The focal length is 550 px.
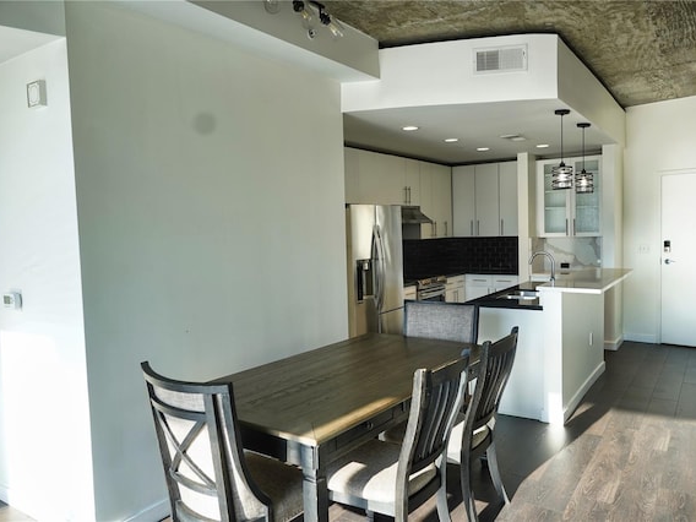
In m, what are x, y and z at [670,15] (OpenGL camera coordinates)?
(2.10, 1.60, -3.53)

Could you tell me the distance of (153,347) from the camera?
9.12ft

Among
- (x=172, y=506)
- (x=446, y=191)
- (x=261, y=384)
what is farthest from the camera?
(x=446, y=191)

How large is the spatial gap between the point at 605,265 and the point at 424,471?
4.77 meters

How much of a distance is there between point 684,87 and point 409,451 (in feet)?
17.5

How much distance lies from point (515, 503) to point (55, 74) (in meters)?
3.05

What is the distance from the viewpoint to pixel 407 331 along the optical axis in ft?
11.6

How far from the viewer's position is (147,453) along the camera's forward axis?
2755 mm

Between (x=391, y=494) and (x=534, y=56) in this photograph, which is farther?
(x=534, y=56)

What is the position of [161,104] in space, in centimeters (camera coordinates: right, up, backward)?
(-95, 79, -281)

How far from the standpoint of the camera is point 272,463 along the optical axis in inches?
91.5

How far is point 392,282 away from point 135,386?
9.38 feet

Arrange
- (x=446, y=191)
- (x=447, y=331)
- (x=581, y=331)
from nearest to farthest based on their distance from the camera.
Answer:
1. (x=447, y=331)
2. (x=581, y=331)
3. (x=446, y=191)

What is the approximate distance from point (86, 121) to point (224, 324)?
128cm

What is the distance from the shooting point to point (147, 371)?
6.50 feet

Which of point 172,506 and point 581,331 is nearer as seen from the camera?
point 172,506

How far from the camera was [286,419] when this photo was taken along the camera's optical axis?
2.04 meters

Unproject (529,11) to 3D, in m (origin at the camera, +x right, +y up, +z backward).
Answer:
(1.12, 1.54, -3.36)

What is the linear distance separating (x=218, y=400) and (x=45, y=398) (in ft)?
4.79

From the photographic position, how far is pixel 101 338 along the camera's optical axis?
2547 mm

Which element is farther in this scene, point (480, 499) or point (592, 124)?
point (592, 124)

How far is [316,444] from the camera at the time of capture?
184cm

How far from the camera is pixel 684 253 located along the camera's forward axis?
238 inches
